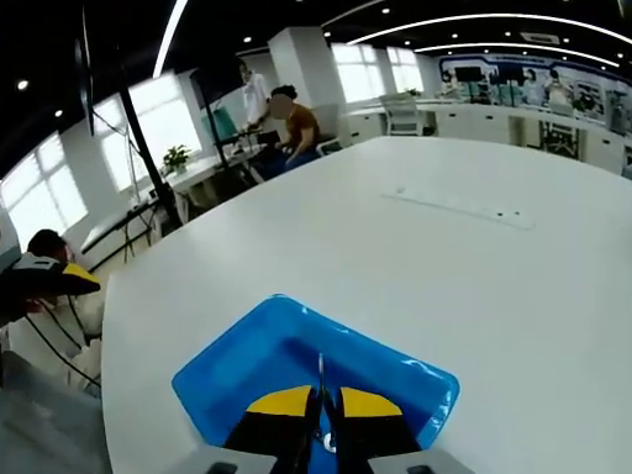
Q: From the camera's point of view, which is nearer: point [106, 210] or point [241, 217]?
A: Point [241, 217]
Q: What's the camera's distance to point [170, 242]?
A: About 59.4 cm
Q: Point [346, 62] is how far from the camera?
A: About 436.0 cm
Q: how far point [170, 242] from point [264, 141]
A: About 192.7 cm
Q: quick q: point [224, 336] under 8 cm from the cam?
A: No
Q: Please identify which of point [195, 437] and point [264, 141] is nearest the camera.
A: Point [195, 437]
